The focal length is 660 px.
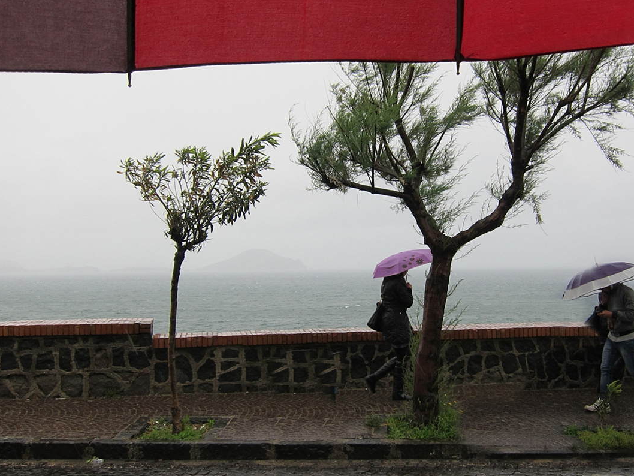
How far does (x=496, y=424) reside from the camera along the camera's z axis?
718cm

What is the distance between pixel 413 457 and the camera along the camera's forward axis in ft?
21.2

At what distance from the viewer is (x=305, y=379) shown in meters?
8.85

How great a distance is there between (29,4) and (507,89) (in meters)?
5.94

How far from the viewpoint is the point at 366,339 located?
29.1ft

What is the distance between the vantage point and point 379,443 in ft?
21.3

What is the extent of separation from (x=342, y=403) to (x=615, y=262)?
12.3 feet

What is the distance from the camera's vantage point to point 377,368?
8.91 m

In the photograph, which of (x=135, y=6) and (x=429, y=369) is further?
(x=429, y=369)

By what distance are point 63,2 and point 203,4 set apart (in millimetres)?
535

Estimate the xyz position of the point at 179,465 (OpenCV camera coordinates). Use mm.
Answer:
(-1316, 2186, 6417)

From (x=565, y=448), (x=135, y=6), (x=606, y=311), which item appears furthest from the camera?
(x=606, y=311)

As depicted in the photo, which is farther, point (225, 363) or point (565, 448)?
point (225, 363)

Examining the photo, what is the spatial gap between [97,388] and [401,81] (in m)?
5.49

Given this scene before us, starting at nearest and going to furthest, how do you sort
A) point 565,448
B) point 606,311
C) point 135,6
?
point 135,6
point 565,448
point 606,311

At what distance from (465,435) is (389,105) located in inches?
138

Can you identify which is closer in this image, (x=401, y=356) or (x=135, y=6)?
(x=135, y=6)

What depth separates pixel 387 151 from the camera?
23.4ft

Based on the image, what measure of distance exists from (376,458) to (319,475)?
74 centimetres

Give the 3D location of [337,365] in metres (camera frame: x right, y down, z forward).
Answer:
(0.28, 1.72, 8.86)

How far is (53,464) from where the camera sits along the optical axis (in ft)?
21.2

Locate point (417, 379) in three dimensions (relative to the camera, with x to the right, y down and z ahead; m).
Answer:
(1.08, 1.51, 6.98)

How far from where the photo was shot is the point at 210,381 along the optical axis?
8852 millimetres
